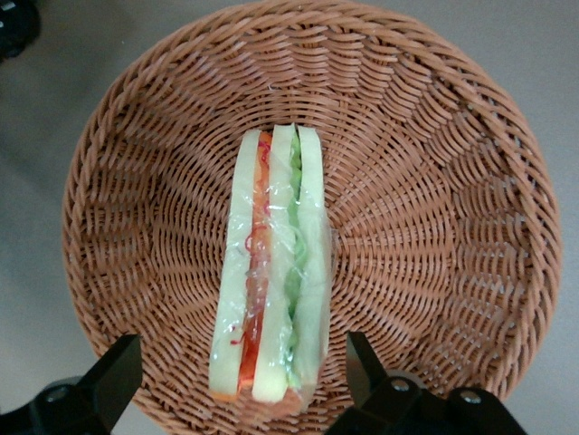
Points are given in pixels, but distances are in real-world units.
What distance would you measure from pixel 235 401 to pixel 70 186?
168mm

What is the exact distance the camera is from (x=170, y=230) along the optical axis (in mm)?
257

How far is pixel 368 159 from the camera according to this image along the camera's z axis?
227 millimetres

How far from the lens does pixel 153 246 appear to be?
26.2 cm

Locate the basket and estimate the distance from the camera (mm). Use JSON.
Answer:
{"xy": [434, 181], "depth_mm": 226}

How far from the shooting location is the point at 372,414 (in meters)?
0.086

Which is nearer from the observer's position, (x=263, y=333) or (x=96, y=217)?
(x=263, y=333)

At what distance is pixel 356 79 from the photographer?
0.691ft

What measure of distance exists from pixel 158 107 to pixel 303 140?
9.3 cm

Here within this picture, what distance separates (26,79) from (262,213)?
0.236 meters

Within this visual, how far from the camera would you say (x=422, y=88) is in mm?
191

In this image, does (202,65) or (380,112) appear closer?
(202,65)

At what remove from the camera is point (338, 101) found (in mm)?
227

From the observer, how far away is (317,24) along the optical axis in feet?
0.595

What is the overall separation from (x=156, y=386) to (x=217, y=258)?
9.9cm

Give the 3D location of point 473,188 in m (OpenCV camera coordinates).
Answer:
(0.109, -0.020, 0.210)

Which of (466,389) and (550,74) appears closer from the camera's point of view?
(466,389)

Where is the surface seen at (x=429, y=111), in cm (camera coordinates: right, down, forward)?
(7.9, -6.3, 20.0)
